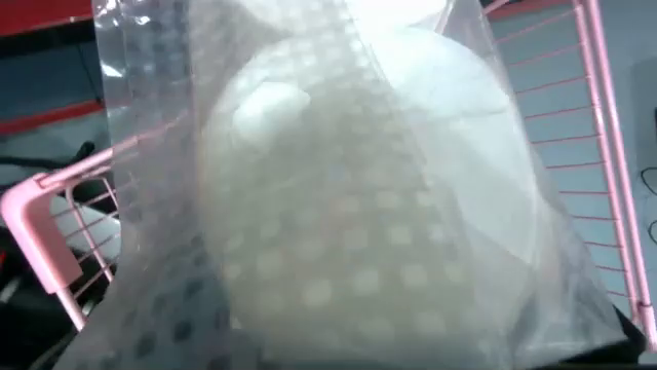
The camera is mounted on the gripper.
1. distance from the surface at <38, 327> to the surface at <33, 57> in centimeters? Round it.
58
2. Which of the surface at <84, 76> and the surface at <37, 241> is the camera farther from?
surface at <84, 76>
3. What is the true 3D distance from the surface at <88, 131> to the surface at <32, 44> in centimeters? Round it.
21
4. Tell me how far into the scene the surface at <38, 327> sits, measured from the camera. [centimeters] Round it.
72
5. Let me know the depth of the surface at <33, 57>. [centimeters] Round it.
75
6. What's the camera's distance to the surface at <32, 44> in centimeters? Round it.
74
